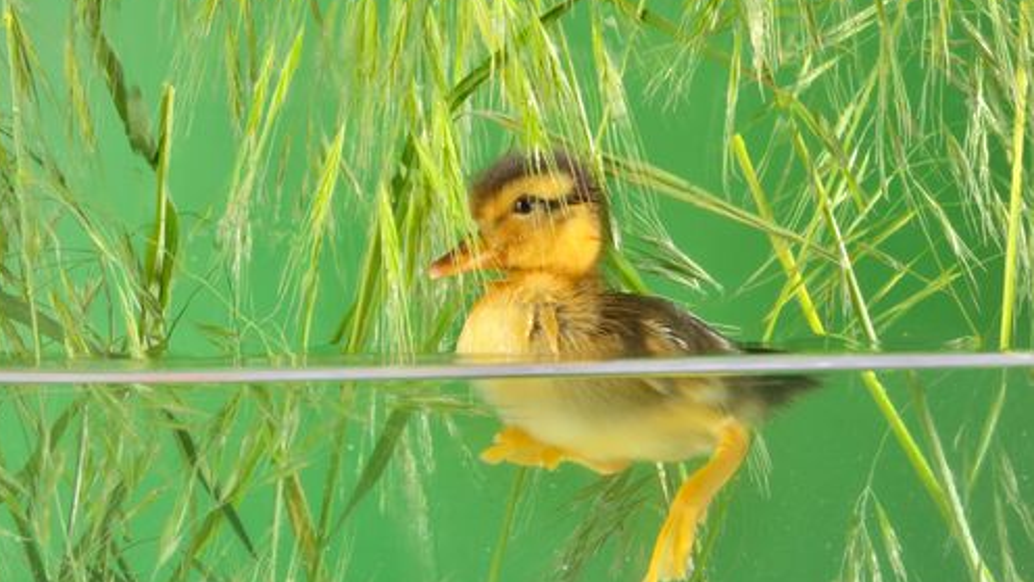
To grasp the duckling at (597, 324), the gripper must open about 2.5 inches.
